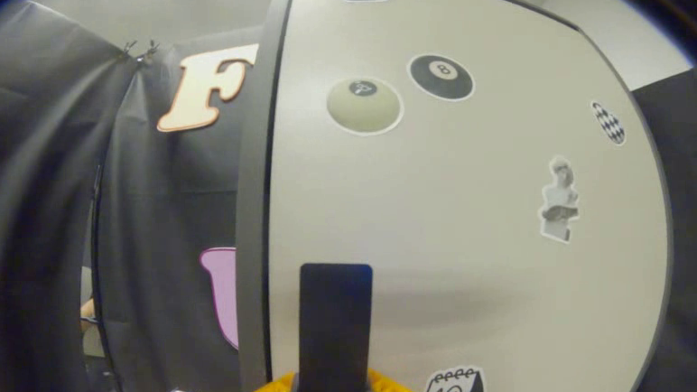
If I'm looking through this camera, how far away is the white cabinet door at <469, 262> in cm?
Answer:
Approximately 14.6 cm
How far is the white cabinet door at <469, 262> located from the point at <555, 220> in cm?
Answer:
Approximately 7.0 cm
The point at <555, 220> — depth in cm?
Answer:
Approximately 15.2 cm
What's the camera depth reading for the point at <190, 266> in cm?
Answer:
Approximately 56.7 cm
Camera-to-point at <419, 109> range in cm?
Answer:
Approximately 16.6 cm
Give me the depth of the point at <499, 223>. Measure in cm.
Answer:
Approximately 15.1 cm
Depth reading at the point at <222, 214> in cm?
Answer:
Approximately 60.0 cm
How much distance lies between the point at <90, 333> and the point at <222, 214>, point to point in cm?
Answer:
Approximately 52.0 cm
